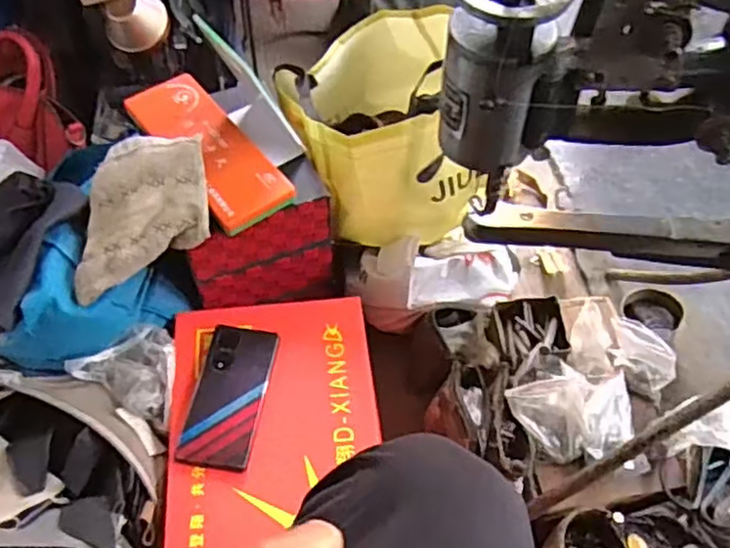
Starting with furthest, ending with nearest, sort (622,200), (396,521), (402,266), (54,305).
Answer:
(622,200)
(402,266)
(54,305)
(396,521)

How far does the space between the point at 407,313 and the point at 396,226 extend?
0.106 m

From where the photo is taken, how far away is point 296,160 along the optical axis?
2.558 feet

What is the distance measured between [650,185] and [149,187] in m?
0.728

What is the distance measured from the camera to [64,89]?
38.23 inches

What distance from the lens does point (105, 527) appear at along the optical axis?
65.2cm

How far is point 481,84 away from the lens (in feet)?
1.199

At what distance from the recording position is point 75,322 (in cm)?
71.5

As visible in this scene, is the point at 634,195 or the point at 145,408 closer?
the point at 145,408

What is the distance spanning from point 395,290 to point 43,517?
0.435 m

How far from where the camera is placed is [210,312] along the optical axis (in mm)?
803

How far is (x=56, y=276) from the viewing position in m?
0.699

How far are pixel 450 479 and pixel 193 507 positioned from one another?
1.175ft

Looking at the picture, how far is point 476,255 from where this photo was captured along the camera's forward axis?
85.3 cm

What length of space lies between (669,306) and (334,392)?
458 mm

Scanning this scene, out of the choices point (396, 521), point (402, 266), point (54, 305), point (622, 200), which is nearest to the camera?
point (396, 521)

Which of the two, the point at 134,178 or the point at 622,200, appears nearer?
the point at 134,178

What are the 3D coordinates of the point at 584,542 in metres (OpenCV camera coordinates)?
(0.234, 0.286, 0.737)

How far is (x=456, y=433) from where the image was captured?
2.456 feet

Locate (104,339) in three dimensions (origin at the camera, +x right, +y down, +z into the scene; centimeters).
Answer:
(-28.0, 7.0, 74.3)

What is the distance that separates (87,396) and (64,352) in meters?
0.054

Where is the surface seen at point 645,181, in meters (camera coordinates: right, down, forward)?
(0.424, -0.140, 1.046)

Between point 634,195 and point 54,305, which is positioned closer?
point 54,305
